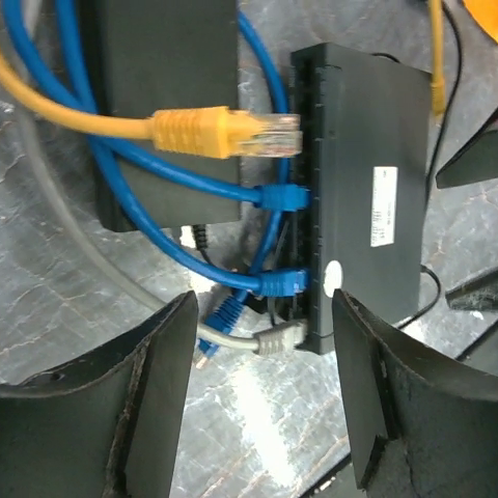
From the camera's perspective, does the hand sit right or left of the white label? Format: JSON
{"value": "left"}
Taking the yellow plug at x=242, y=134 as the reference, is the grey plug at x=279, y=338 farther or closer from the camera's point of view? Format: JSON
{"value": "farther"}
Moving the yellow plug at x=242, y=134 so it sits at the switch: farther from the camera, or closer to the camera? Format: JSON
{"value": "farther"}
